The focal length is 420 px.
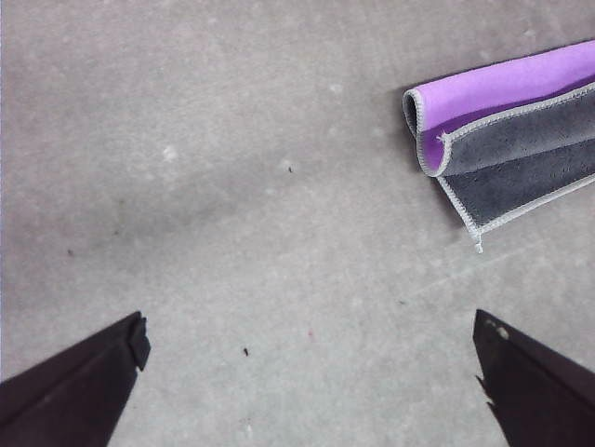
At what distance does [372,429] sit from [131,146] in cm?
24.7

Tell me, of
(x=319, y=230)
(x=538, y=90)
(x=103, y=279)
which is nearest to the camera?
(x=103, y=279)

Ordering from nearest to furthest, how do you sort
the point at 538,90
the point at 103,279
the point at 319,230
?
the point at 103,279 → the point at 319,230 → the point at 538,90

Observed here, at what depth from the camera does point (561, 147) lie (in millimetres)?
329

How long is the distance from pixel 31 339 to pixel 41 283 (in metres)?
0.033

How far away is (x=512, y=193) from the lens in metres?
0.316

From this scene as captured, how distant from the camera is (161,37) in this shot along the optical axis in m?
0.288

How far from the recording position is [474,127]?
28.3 centimetres

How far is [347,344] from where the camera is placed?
290mm

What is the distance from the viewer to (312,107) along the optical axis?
0.304 m

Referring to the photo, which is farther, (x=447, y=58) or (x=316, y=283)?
(x=447, y=58)

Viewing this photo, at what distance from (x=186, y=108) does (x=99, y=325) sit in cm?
14.9

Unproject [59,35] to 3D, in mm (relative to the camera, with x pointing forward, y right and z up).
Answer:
(275, -163, 121)

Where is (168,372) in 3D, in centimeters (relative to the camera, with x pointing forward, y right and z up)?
(26.5, -8.8, -9.4)

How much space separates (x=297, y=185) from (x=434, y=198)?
0.104m

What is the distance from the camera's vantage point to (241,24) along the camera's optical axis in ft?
0.987

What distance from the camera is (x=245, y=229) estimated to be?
285 millimetres

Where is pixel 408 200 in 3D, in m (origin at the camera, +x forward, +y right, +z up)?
(0.311, 0.073, 0.016)

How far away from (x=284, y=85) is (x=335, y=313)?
0.165 m

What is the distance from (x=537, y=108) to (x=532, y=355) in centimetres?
26.1

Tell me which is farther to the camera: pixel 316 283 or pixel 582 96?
pixel 582 96

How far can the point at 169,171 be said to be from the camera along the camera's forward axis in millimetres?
279
